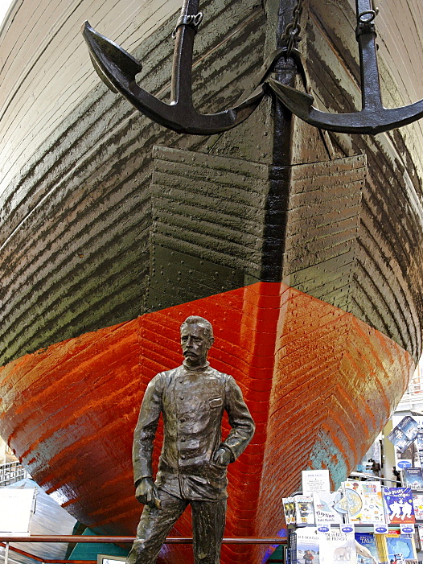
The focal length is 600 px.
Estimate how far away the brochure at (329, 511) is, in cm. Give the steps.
Endpoints: (324, 492), (324, 524)
True size ≈ 14.3 cm
Apparent size = 524 - 492 = 32 px
Distance from the camera = focal length × true size / apparent size = 600 × 14.3 / 32 = 268.1 cm
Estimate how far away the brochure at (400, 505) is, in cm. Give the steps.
Endpoints: (398, 487), (398, 524)
True size ≈ 16.7 cm
Apparent size = 524 - 487 = 37 px
Distance from the camera = focal length × true size / apparent size = 600 × 16.7 / 37 = 270.8 cm
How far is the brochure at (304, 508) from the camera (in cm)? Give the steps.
Endpoints: (303, 495), (305, 525)
True size ≈ 13.5 cm
Apparent size = √((305 - 303)² + (525 - 495)²) = 30 px
Distance from the camera = focal length × true size / apparent size = 600 × 13.5 / 30 = 270.0 cm
